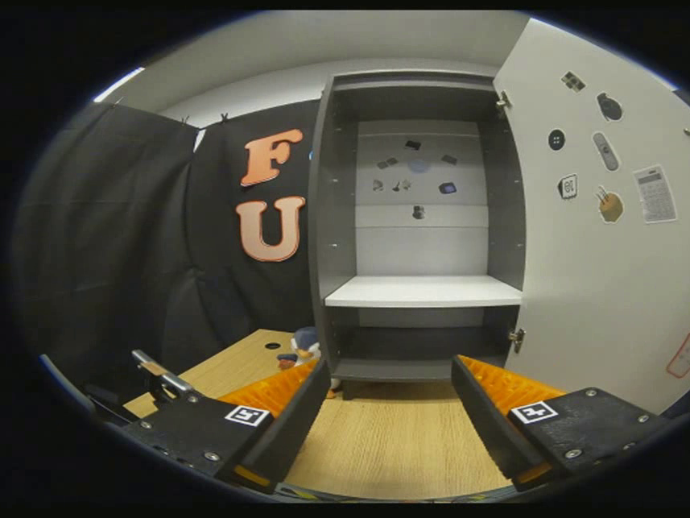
Q: Along the camera's optical axis, how much farther is the surface at (490, 265) than the surface at (348, 375)? Measure in mm. Answer in JSON.
A: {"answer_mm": 146}
Q: What's the range from the camera to the surface at (366, 267)? Measure in mm. Answer in JSON.
A: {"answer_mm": 740}
Q: What distance separates the surface at (399, 376) from the surface at (490, 265)? Measure in mm. Answer in JSON.
A: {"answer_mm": 418}
Q: how far away is the surface at (221, 386) from the camera in this shot
Measure in mm. Answer in JSON.
A: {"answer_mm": 486}
